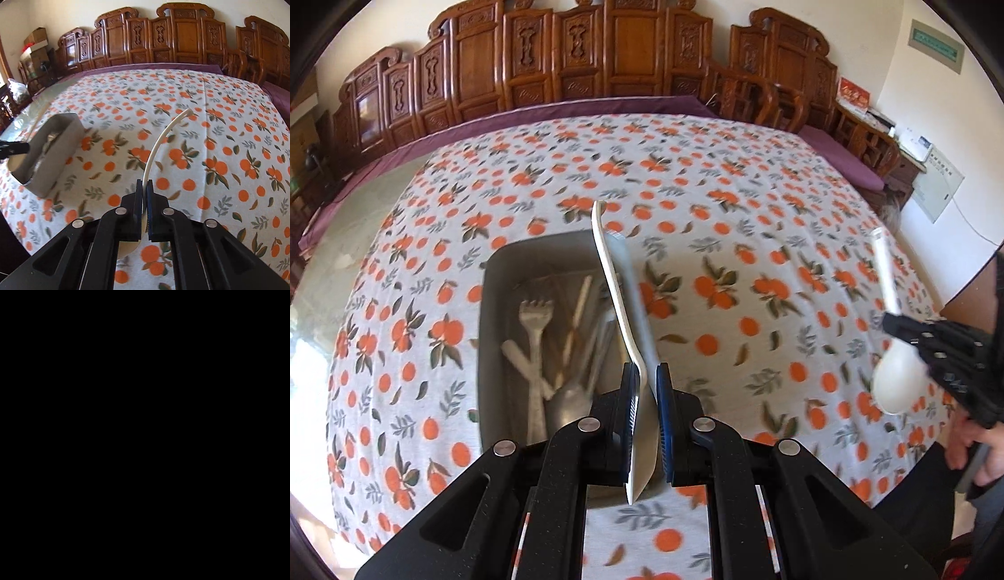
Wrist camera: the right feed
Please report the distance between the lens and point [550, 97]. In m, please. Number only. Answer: 0.899
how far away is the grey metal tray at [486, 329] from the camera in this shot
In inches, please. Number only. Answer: 7.2
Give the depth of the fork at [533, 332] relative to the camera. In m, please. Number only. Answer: 0.208
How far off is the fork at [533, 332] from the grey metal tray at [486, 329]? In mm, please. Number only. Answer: 40
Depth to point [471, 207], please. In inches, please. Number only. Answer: 12.8
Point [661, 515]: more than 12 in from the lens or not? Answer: No
